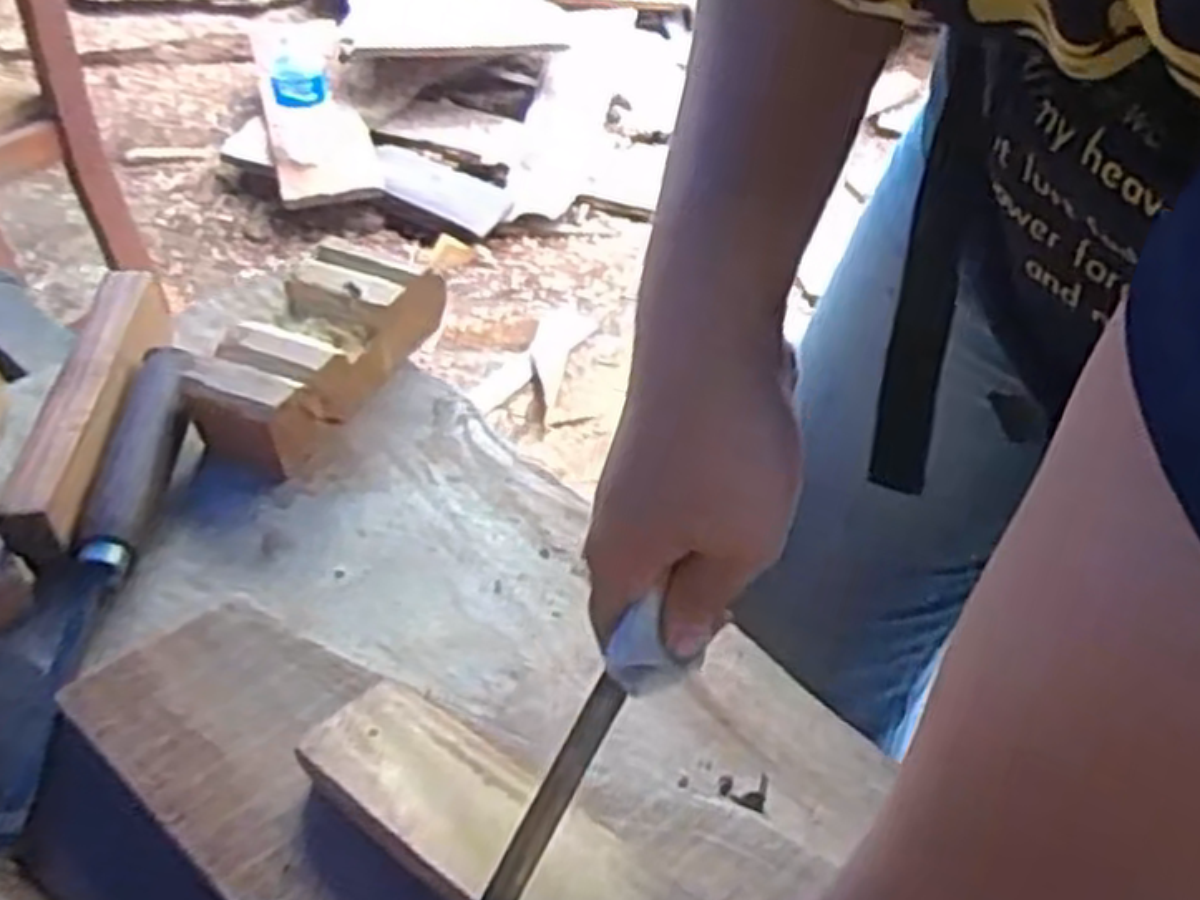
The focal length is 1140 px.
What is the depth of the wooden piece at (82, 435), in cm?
56.9
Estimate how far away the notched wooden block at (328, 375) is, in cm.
62.2
